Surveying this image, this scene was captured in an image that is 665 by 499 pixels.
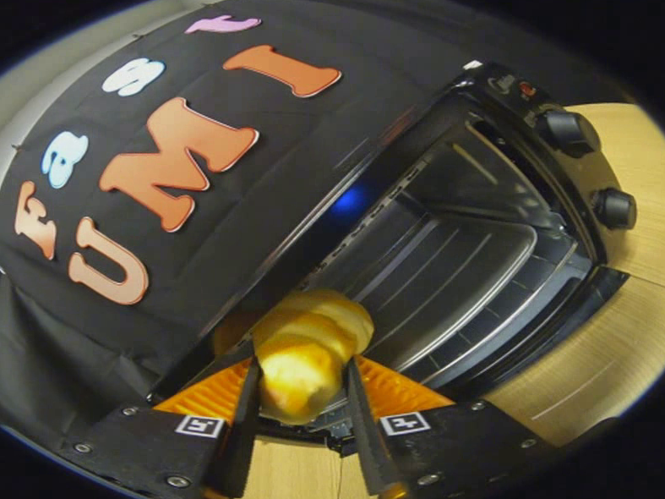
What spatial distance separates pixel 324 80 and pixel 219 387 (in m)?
0.671

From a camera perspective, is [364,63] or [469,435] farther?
[364,63]

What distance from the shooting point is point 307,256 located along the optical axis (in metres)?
0.125

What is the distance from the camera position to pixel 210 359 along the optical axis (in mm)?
135

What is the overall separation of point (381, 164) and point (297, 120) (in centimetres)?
52.3

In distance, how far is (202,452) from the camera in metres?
0.048

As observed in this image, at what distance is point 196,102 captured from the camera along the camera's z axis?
50.1 centimetres

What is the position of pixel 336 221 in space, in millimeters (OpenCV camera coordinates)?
(2, -14, 121)

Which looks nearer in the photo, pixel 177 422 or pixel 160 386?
pixel 177 422

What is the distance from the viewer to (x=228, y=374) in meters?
0.111

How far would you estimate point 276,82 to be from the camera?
515 millimetres

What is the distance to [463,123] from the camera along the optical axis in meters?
0.108

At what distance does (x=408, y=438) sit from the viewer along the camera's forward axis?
6.1 cm

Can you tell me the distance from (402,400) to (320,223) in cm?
9.1

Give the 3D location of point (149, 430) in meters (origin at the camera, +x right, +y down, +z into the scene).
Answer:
(-0.054, 0.064, 0.052)

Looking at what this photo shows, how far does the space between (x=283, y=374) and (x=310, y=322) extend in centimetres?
3.5

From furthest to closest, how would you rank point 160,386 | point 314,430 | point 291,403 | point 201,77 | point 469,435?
point 201,77
point 314,430
point 160,386
point 291,403
point 469,435

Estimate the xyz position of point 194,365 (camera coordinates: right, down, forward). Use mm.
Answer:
(-80, 79, 135)

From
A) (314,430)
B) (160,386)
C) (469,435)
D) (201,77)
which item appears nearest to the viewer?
(469,435)

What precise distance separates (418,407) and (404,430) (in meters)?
0.019

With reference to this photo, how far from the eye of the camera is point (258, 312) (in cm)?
13.0

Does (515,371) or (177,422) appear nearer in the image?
(177,422)

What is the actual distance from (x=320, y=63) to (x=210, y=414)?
28.41 inches
